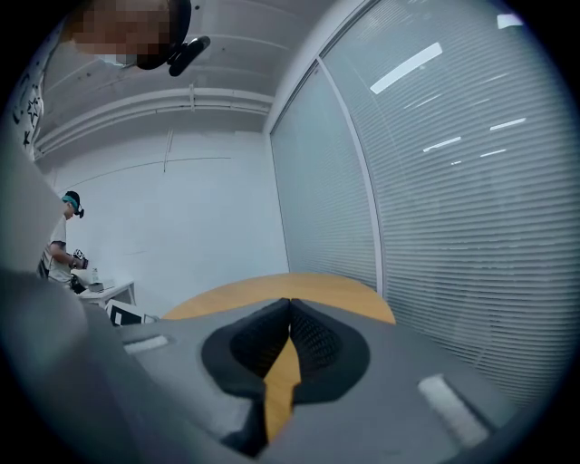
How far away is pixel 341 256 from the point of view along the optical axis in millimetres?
859

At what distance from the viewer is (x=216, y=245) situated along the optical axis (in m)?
1.470

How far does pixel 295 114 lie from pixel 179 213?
5.468 ft

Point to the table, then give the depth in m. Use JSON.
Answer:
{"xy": [272, 290], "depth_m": 0.744}

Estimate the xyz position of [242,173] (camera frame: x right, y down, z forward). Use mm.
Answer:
(-649, -766, 1686)

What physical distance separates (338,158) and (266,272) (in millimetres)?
1418

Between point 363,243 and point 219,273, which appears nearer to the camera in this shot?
point 363,243

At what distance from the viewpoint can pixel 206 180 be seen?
59.33 inches

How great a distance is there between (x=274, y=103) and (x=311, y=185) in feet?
4.728

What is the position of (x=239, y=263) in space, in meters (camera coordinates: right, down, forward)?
(-0.609, 0.382, 1.538)

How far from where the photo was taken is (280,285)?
82.2cm

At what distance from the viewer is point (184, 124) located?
1.436 metres

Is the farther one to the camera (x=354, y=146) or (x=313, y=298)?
(x=354, y=146)

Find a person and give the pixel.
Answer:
(64, 254)

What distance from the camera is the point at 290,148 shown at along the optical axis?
1.253m

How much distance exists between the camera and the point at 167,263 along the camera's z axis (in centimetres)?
124.0

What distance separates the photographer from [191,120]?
1.485 metres

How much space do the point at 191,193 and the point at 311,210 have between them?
145.0 cm

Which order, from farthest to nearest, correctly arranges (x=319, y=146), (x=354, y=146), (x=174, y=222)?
(x=174, y=222), (x=319, y=146), (x=354, y=146)
